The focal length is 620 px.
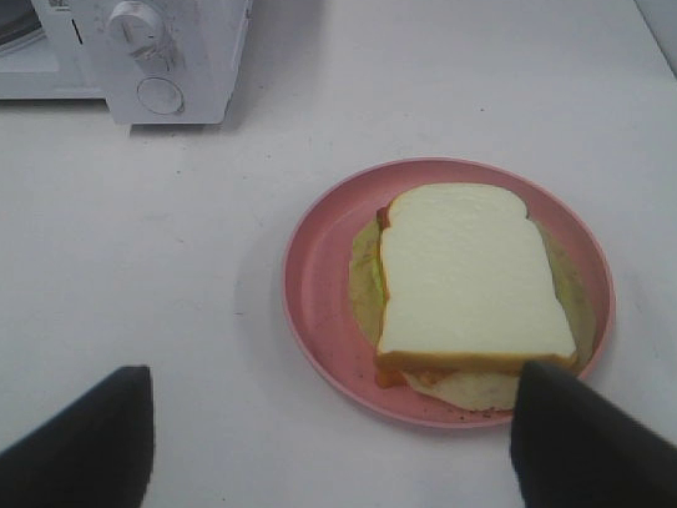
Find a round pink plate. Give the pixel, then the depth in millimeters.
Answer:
[309, 285], 425 millimeters

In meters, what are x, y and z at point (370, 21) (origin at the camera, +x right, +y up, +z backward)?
(0.033, 0.240, -0.644)

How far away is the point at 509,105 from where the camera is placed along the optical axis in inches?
21.79

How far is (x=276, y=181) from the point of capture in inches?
19.68

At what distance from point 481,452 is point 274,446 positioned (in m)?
0.119

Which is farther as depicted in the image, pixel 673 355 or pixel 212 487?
pixel 673 355

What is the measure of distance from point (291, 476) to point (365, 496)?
43 millimetres

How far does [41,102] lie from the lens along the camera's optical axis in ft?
1.874

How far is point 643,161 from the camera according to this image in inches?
19.89

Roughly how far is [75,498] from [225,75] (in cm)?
47.4

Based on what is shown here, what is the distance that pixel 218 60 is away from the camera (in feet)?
1.641

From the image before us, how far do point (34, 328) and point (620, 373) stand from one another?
0.379m

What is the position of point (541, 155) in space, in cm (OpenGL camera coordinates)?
(16.6, 8.1, -51.2)

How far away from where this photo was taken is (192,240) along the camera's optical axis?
1.521 ft

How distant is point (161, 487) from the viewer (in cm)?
35.2

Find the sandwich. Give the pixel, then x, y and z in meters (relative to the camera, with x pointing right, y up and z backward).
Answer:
[469, 285], at (0.077, -0.018, -0.366)

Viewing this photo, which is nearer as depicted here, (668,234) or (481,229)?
(481,229)

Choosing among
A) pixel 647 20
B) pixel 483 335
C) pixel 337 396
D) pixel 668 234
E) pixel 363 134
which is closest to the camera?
pixel 483 335

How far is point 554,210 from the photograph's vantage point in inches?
17.33
